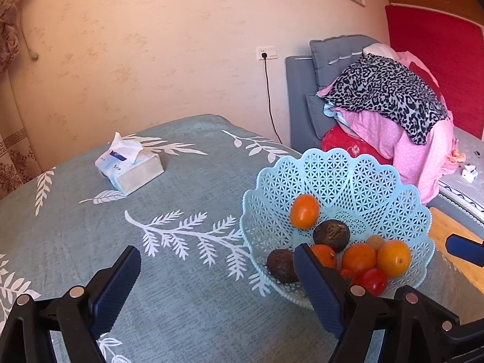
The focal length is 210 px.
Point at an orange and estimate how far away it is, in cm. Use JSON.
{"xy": [305, 208], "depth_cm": 22.2}
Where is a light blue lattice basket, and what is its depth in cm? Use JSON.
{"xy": [357, 191], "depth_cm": 24.1}
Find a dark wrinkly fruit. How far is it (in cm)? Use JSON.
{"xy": [280, 265], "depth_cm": 15.9}
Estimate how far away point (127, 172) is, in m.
0.339
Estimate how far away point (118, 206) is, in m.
0.329
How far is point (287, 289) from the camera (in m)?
0.147
